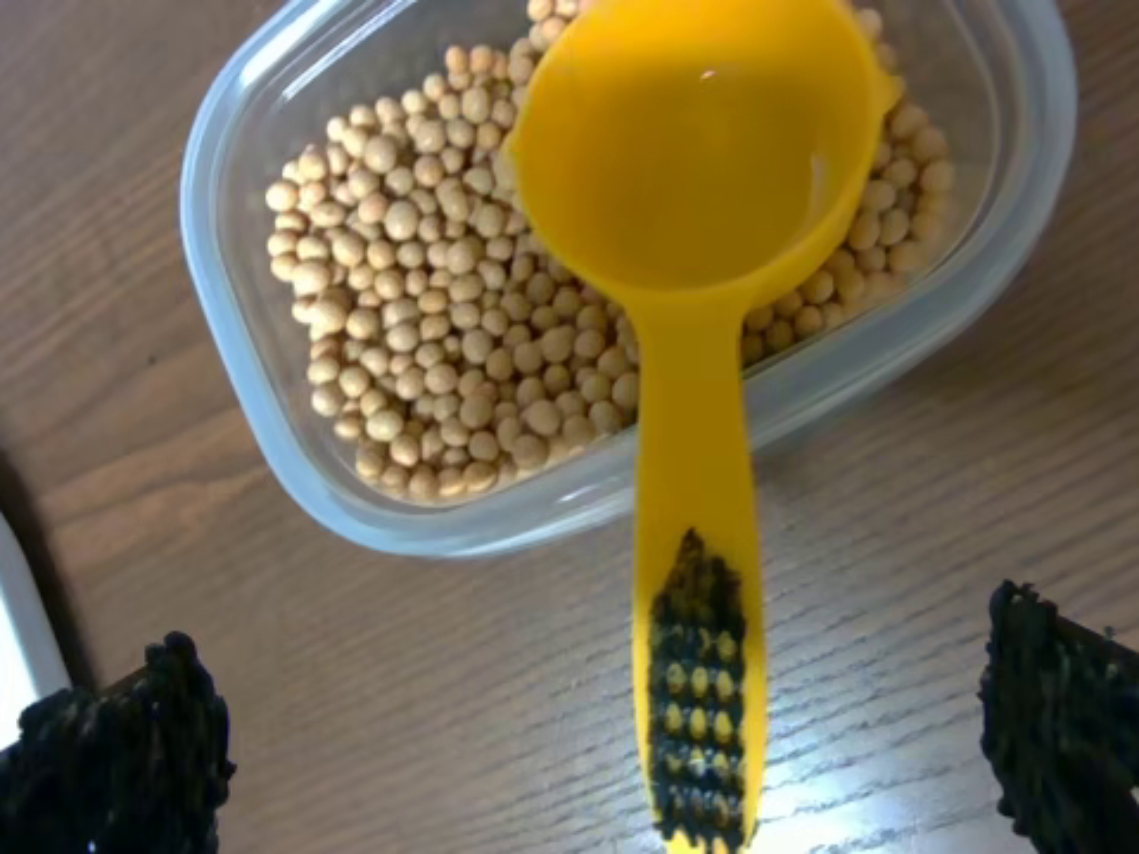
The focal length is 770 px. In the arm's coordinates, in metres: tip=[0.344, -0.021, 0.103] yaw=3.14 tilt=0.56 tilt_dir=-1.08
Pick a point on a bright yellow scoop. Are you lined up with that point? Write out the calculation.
Bright yellow scoop: at (710, 103)
Where the gripper would land: (636, 648)
Offset right in the image ≈ 0.010 m
Offset up in the image ≈ 0.101 m
Image right, in the arm's axes = (cos(yaw), sin(yaw)) = (cos(3.14), sin(3.14)) = (-1.000, 0.002)
Image up, in the arm's axes = (-sin(yaw), cos(yaw)) = (-0.002, -1.000)
Move = offset right · image right + offset up · image up = 0.010 · (-1.000, 0.002) + 0.101 · (-0.002, -1.000) = (-0.010, -0.101) m
New position = tip + move = (0.344, -0.021) + (-0.010, -0.101) = (0.334, -0.122) m
Distance to move = √((-0.010)² + (-0.101)²) = 0.101 m
Lined up (within 0.02 m)? 0.101 ≥ 0.02, so no
